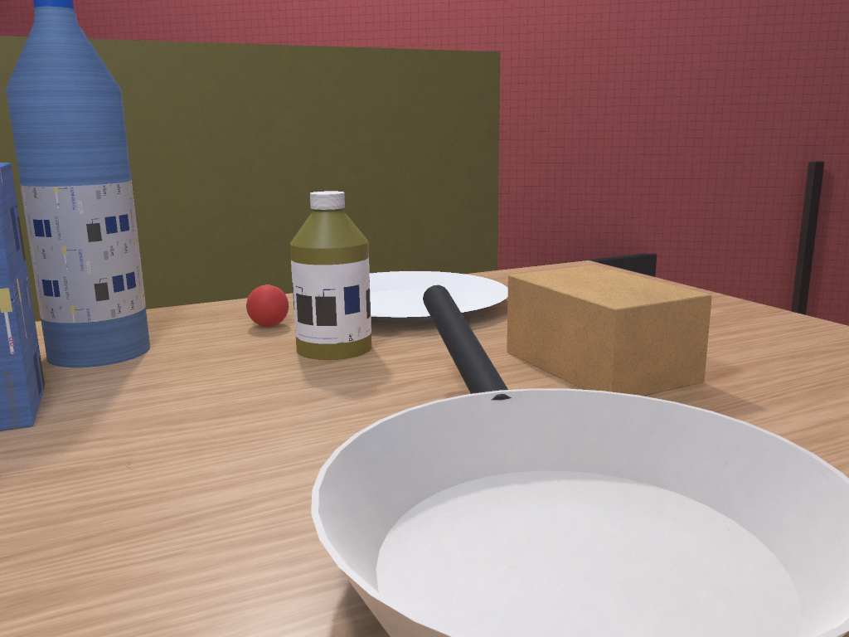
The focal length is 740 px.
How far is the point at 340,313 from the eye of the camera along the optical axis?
643 mm

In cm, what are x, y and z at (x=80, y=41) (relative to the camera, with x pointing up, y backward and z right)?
(22.6, -60.4, -28.1)

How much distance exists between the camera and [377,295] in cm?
87.5

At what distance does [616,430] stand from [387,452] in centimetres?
13.6

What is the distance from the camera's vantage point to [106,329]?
640 mm

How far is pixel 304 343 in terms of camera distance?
65.7cm

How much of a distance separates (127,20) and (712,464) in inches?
144.93

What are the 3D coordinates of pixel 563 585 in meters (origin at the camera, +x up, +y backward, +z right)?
(-0.117, -0.325, 0.061)

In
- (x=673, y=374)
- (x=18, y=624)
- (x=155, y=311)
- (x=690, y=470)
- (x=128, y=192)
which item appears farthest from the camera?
(x=155, y=311)

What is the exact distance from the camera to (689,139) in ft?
10.05

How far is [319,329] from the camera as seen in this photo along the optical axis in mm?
646

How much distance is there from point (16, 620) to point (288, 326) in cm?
46.6

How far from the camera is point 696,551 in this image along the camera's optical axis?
0.35 meters

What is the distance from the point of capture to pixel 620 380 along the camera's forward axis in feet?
1.78

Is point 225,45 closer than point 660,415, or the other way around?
point 660,415

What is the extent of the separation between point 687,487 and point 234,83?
0.92m

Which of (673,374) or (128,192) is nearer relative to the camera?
(673,374)
